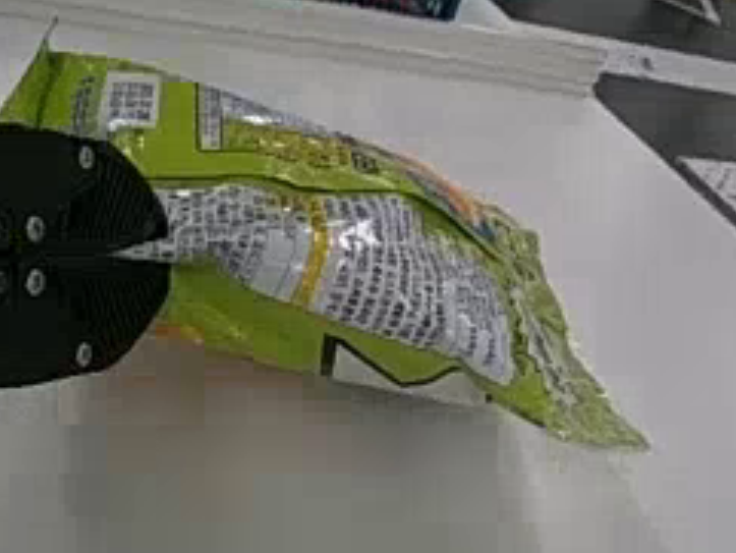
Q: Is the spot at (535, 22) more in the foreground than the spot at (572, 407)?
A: No
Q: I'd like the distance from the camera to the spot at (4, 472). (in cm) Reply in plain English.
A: 21.2 centimetres, roughly.
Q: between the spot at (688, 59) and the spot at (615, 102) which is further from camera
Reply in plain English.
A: It's the spot at (688, 59).
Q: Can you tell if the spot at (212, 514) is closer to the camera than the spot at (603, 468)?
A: Yes
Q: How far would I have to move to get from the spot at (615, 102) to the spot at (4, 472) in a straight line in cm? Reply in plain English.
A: Straight line: 317.5 centimetres.
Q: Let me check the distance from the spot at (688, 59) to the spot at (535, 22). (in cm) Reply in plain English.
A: 107.2 centimetres or so.
